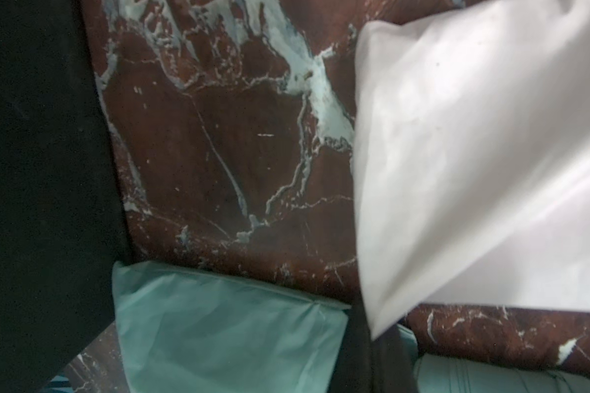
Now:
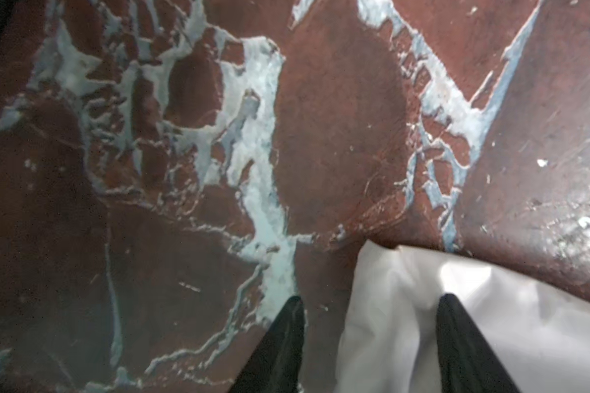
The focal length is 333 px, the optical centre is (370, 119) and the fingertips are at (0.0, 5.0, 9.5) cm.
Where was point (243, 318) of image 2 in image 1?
[311, 144]
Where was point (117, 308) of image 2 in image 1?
[229, 171]
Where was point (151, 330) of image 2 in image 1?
[256, 180]
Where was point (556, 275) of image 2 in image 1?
out of view
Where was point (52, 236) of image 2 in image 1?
[172, 136]
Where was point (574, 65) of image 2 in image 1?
out of view
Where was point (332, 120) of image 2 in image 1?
out of view
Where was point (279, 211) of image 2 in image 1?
[299, 38]
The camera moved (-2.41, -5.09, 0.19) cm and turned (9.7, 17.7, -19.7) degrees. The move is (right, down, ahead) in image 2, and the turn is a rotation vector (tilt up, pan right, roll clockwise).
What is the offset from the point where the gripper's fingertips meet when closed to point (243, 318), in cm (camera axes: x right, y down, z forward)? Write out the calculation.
Match in image 1: (311, 144)
Lens distortion: small
Corrected for the turn = (311, 144) rotated by (-9.7, -17.7, 19.7) degrees = (177, 164)
Disparity in y = 164 - 318 = -154 px
Pixels from centre = 164 - 119 = 45 px
Depth = (focal length * move down - pixels from centre * move ahead) / disparity = (333 * (-5.09) - 45 * 0.19) / (-154) = (-1694.97 - 8.55) / (-154) = -1703.52 / (-154) = 11.1 cm
Right of the camera ≈ -4.2 cm
Down from the camera ≈ 6.3 cm
Offset = (right, down, depth) - fingertips = (-4.2, 6.3, 11.1) - (0.0, 5.0, 9.5) = (-4.2, 1.3, 1.6) cm
Between the fingers? maybe
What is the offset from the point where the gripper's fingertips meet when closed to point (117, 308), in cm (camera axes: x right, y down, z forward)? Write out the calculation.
Match in image 1: (229, 171)
Lens distortion: small
Corrected for the turn = (229, 171) rotated by (-9.7, -17.7, 19.7) degrees = (54, 163)
Disparity in y = 163 - 308 = -145 px
Pixels from centre = 163 - 119 = 44 px
Depth = (focal length * move down - pixels from centre * move ahead) / disparity = (333 * (-5.09) - 44 * 0.19) / (-145) = (-1694.97 - 8.36) / (-145) = -1703.33 / (-145) = 11.7 cm
Right of the camera ≈ -8.9 cm
Down from the camera ≈ 6.2 cm
Offset = (right, down, depth) - fingertips = (-8.9, 6.2, 11.7) - (0.0, 5.0, 9.5) = (-8.9, 1.2, 2.2) cm
Between the fingers? no
